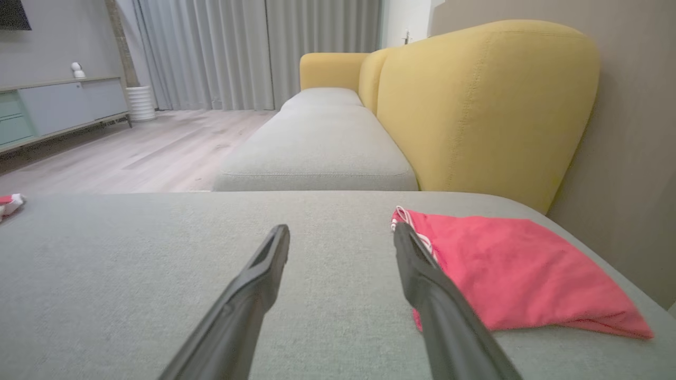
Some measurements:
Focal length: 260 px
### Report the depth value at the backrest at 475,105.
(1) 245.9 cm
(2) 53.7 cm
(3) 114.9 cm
(2)

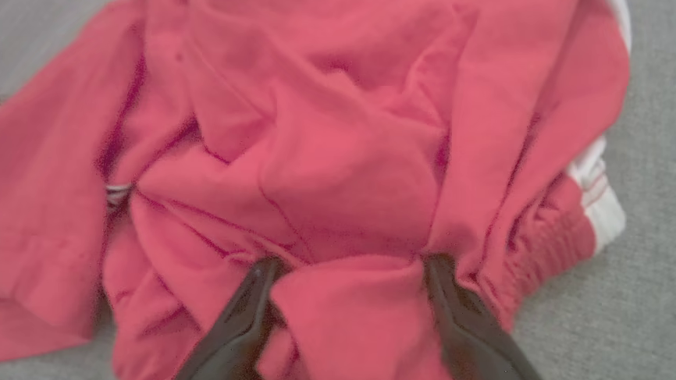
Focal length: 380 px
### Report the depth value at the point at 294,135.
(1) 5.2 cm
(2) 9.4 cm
(2)

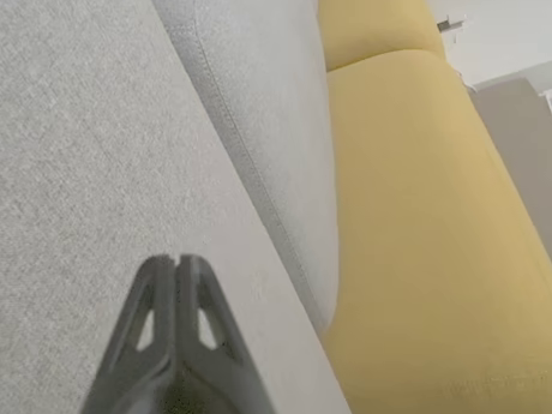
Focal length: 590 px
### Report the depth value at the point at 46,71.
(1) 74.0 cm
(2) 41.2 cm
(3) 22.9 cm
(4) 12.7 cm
(3)

